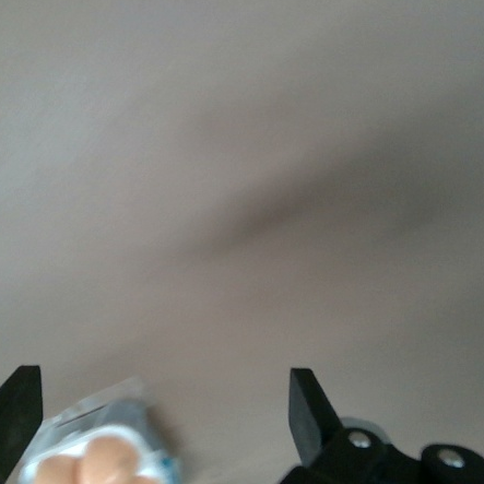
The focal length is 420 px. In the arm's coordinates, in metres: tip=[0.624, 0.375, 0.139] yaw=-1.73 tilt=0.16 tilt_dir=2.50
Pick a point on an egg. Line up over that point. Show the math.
Egg: pixel (110, 459)
Going straight down, the gripper lands at: (194, 255)
Gap right in the image ≈ -0.061 m
Gap up in the image ≈ -0.143 m
Image right, in the arm's axes = (cos(yaw), sin(yaw)) = (cos(-1.73), sin(-1.73)) = (-0.159, -0.987)
Image up, in the arm's axes = (-sin(yaw), cos(yaw)) = (0.987, -0.159)
Move = gap right × image right + gap up × image up = -0.061 × (-0.159, -0.987) + (-0.143) × (0.987, -0.159) = (-0.131, 0.083) m
Goal = tip + move = (0.624, 0.375) + (-0.131, 0.083) = (0.493, 0.458) m
Length of the move = √((-0.131)² + 0.083²) = 0.155 m
Lined up already (within 0.02 m)? 0.155 ≥ 0.02, so no
